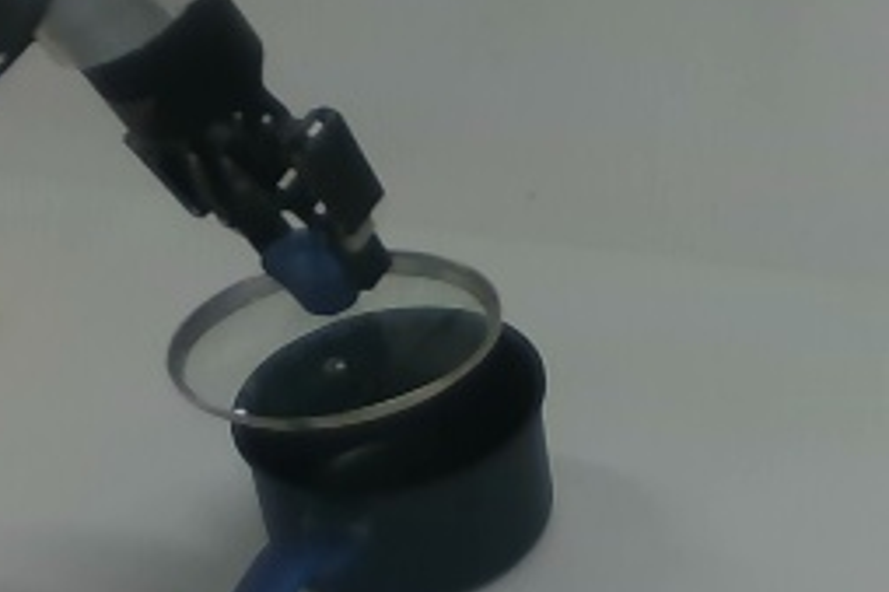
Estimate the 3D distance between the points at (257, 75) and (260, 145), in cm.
3.2
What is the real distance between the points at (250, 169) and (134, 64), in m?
0.079
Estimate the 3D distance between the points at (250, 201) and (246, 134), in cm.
9.2
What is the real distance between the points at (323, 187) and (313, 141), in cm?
2.4
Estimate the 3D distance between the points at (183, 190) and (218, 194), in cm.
3.4
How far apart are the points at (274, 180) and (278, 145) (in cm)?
2.8
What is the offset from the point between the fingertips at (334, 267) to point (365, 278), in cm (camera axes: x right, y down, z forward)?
1.7, 0.6, -3.4
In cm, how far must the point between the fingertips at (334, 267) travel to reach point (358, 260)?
4.1
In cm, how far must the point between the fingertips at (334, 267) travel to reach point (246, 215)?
5.1
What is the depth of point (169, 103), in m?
0.944
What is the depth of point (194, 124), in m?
0.952
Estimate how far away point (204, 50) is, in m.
0.939
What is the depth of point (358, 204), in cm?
98.4
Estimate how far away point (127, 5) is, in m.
0.906
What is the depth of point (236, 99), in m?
0.954
